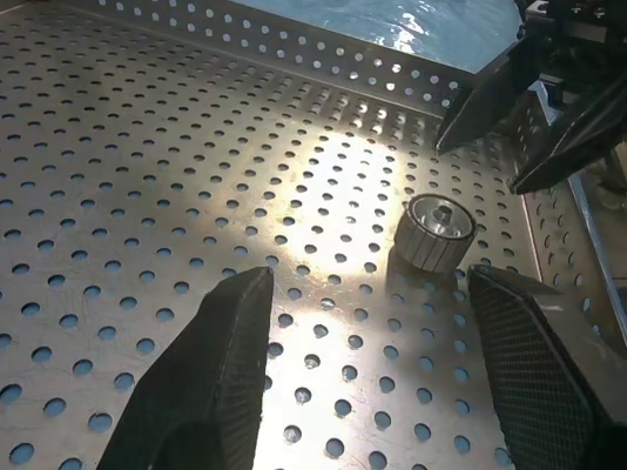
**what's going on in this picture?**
a gripper's dark fingers are over a shiny perforated metal tray with a small ridged metal cylinder on it, and another dark gripper is at the upper right.

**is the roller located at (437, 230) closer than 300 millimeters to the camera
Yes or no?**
yes

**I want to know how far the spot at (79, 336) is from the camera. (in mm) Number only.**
166

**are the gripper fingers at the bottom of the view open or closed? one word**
open

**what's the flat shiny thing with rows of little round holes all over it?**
a perforated metal tray

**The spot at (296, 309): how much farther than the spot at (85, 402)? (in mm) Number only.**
47

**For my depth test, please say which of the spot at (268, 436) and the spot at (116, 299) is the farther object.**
spot at (116, 299)

